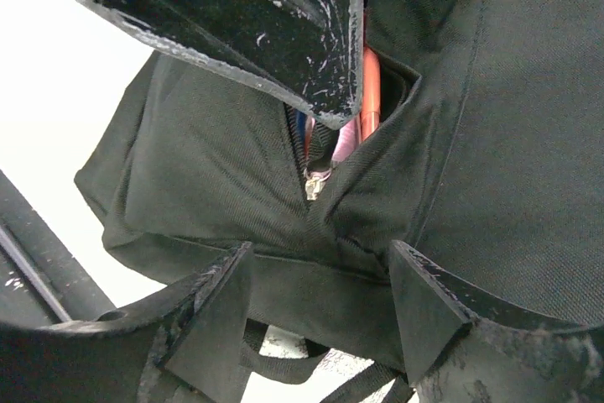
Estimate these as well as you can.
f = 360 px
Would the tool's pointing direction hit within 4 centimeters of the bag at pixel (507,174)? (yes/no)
No
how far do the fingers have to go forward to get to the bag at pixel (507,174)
1.9 inches more.
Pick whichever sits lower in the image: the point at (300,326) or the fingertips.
The point at (300,326) is lower in the image.
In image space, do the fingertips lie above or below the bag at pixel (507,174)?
The fingertips appear below the bag at pixel (507,174) in the shot.
